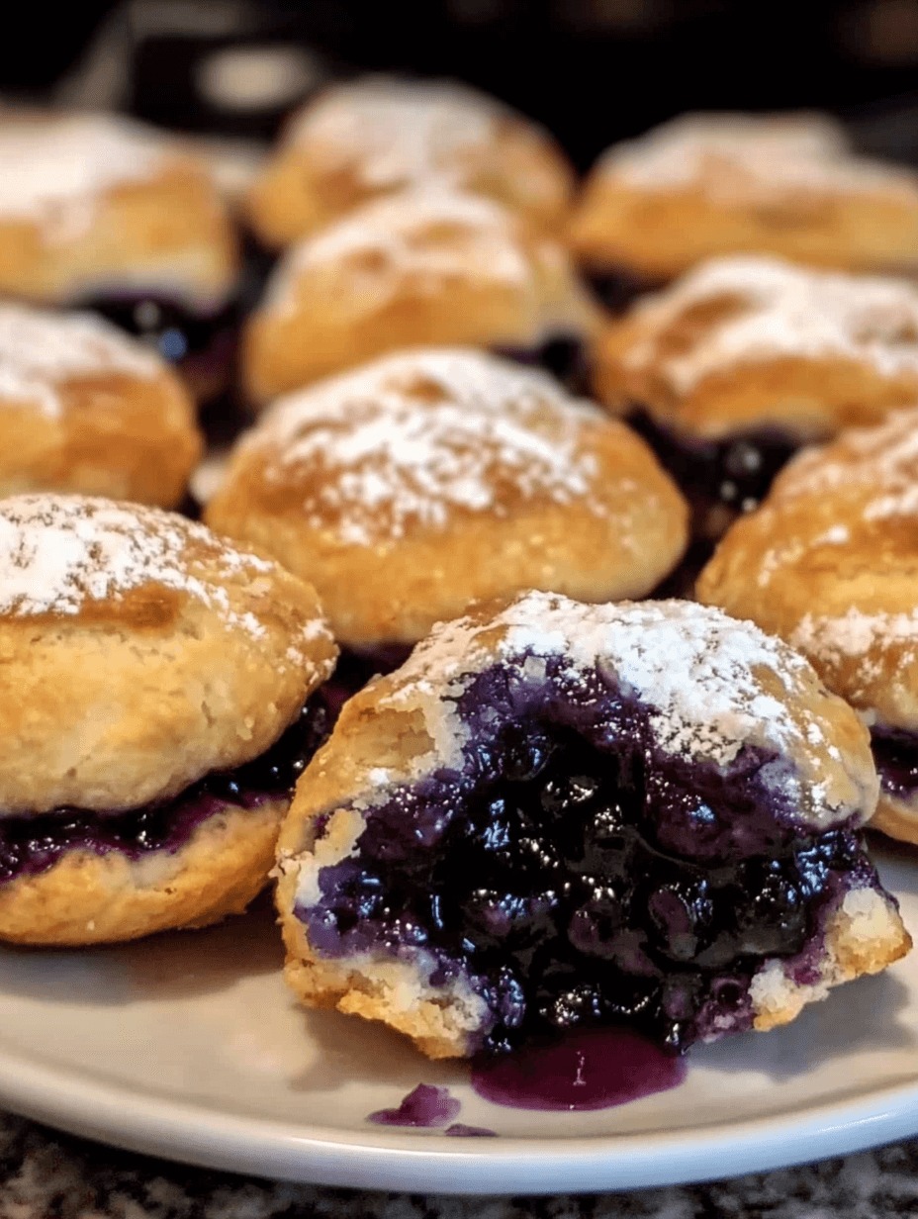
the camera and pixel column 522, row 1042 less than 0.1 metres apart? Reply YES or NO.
NO.
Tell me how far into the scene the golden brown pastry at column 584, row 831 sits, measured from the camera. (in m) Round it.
About 0.25 metres from the camera.
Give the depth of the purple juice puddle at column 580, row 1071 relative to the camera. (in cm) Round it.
I'd say 24 centimetres.
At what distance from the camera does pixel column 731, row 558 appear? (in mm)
It's 316 millimetres away.
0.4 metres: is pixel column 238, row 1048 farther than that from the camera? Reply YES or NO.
NO.
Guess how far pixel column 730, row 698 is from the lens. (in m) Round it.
Approximately 0.25 metres.
